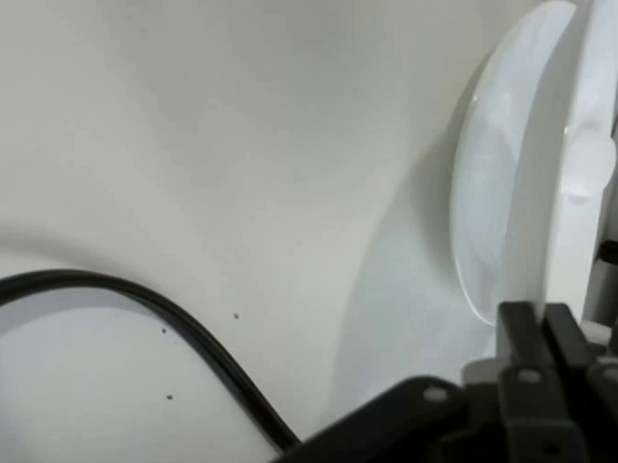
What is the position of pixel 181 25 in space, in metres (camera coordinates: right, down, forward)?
(-0.034, -0.057, 0.196)

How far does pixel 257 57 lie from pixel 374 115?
2.39 inches

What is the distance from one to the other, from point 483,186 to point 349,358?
0.10 metres

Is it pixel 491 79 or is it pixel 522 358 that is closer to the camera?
pixel 522 358

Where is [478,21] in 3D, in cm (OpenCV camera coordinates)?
(7.5, -9.3, 29.4)

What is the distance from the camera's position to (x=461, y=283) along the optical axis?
0.30 metres

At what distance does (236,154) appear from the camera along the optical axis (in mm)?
218

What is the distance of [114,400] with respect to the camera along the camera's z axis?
20.7cm

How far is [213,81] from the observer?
0.21 meters

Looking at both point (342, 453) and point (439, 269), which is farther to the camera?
point (439, 269)

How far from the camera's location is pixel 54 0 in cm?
17.3

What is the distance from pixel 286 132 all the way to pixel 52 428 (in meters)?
0.11

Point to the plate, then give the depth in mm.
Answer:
(587, 123), 172 mm

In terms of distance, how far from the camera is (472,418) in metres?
0.12

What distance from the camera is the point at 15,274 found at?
0.18 meters

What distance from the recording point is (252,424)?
0.25 metres

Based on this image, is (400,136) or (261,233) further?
(400,136)

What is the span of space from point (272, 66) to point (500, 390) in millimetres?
140
